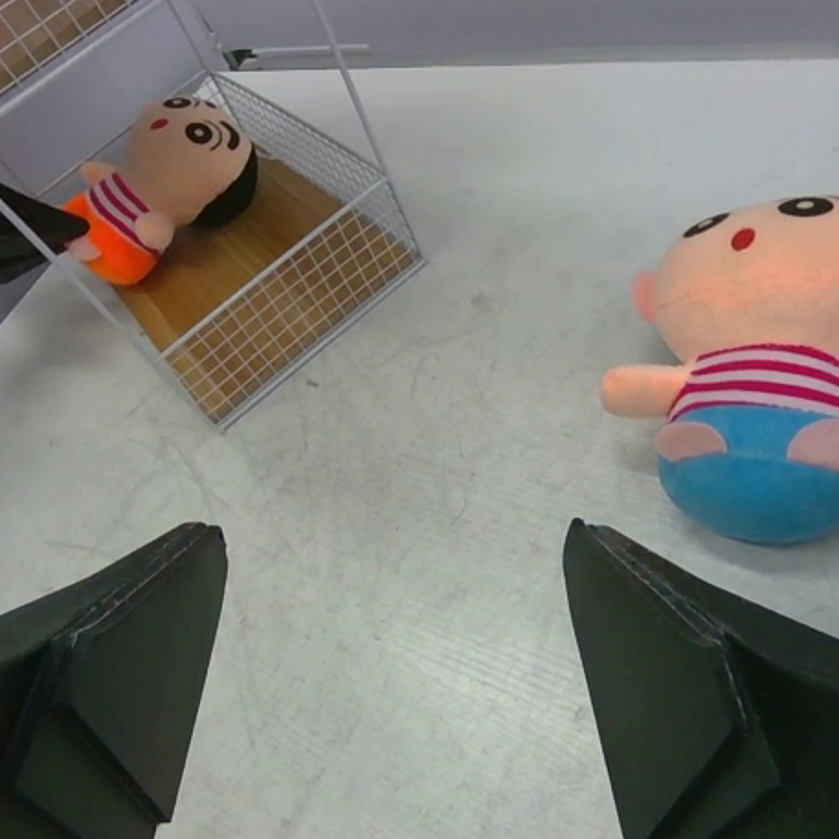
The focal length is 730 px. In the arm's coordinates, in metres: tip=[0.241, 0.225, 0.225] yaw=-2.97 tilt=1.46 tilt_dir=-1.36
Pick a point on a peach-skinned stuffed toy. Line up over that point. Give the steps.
Peach-skinned stuffed toy: pixel (775, 302)
Where the gripper would land: (574, 737)
Error right in the picture ≈ 0.123 m
Error up in the picture ≈ 0.155 m
Picture right, in the arm's axes = (cos(yaw), sin(yaw)) = (cos(-2.97), sin(-2.97)) = (-0.985, -0.171)
Picture up, in the arm's axes = (-sin(yaw), cos(yaw)) = (0.171, -0.985)
Move = error right × picture right + error up × picture up = 0.123 × (-0.985, -0.171) + 0.155 × (0.171, -0.985) = (-0.095, -0.174) m
Goal = tip + move = (0.241, 0.225) + (-0.095, -0.174) = (0.146, 0.051) m
Length of the move = √((-0.095)² + (-0.174)²) = 0.198 m
Already lined up (within 0.02 m)? 0.198 ≥ 0.02, so no
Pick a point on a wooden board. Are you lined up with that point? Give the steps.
Wooden board: pixel (265, 329)
Where the gripper would land: (574, 737)
Error right in the picture ≈ -0.184 m
Error up in the picture ≈ 0.296 m
Picture right, in the arm's axes = (cos(yaw), sin(yaw)) = (cos(-2.97), sin(-2.97)) = (-0.985, -0.171)
Picture up, in the arm's axes = (-sin(yaw), cos(yaw)) = (0.171, -0.985)
Move = error right × picture right + error up × picture up = -0.184 × (-0.985, -0.171) + 0.296 × (0.171, -0.985) = (0.232, -0.260) m
Goal = tip + move = (0.241, 0.225) + (0.232, -0.260) = (0.473, -0.035) m
Length of the move = √(0.232² + (-0.260)²) = 0.348 m
Lined up (within 0.02 m)? 0.348 ≥ 0.02, so no
